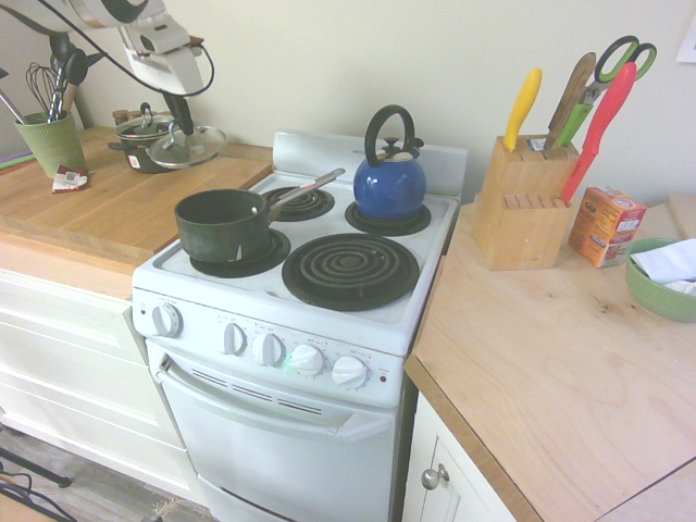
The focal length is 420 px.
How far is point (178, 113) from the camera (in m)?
0.819
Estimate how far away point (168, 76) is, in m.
0.743
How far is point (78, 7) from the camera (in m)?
0.590
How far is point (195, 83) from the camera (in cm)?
73.3
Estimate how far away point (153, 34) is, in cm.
68.9
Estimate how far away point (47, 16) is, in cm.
60.2
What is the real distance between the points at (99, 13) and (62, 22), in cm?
6.4
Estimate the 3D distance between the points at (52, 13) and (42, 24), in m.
0.029
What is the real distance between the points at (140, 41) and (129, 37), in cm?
2.4
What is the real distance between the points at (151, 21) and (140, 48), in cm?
4.7
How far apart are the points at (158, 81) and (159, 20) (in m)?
0.110
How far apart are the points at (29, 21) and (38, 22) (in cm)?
1.1
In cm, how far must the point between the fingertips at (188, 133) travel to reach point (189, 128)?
1.4
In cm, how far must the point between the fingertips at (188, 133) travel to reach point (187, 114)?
4.4
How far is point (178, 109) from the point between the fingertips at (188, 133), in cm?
6.2
